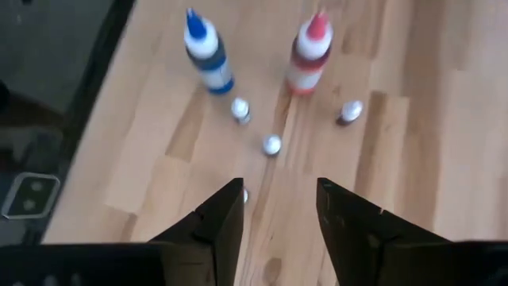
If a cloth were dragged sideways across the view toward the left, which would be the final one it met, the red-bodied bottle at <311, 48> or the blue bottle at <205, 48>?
the blue bottle

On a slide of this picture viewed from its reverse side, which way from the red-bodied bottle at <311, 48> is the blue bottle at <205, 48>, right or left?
right

